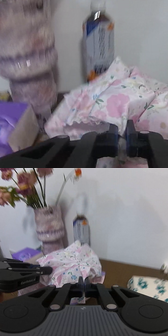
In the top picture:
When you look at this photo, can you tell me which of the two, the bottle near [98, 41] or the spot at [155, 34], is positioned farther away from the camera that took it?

The spot at [155, 34]

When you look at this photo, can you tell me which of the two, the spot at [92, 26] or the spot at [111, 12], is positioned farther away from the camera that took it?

The spot at [111, 12]

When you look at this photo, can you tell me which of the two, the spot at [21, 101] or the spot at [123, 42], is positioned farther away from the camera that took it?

The spot at [123, 42]

